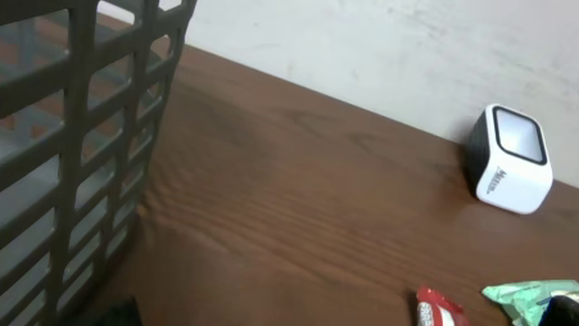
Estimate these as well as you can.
Need depth of the surface at (229, 221) from the camera.
a: 34.5 centimetres
b: 49.1 centimetres
a: 34.5 centimetres
quick check: the surface at (379, 126) or the surface at (302, 295) closer to cam?
a: the surface at (302, 295)
b: the surface at (379, 126)
a: the surface at (302, 295)
What's the z-distance of the surface at (442, 184) from the camera?
a: 49.3 centimetres
b: 14.8 centimetres
c: 27.0 centimetres
d: 90.1 centimetres
a: 49.3 centimetres
Where along the depth axis is the surface at (342, 140), counting from the camera?
a: 30.0 centimetres
b: 10.5 centimetres
c: 17.7 centimetres
d: 50.8 centimetres
d: 50.8 centimetres
If I'm looking through this camera, how far away is the surface at (405, 93)?
a: 58.1 centimetres
b: 28.5 centimetres
c: 14.0 centimetres
d: 6.9 centimetres
a: 58.1 centimetres
Compute the norm of the vector from the surface at (302, 295) to the surface at (342, 140).
a: 15.8 centimetres
b: 10.2 centimetres
c: 24.7 centimetres
d: 6.5 centimetres
c: 24.7 centimetres
